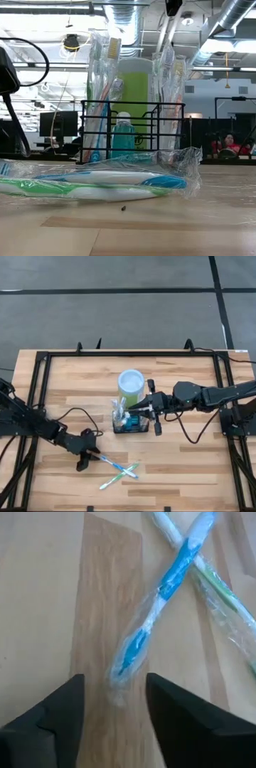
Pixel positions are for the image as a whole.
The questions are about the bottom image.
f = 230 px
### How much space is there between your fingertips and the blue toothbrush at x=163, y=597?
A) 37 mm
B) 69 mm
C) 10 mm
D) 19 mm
B)

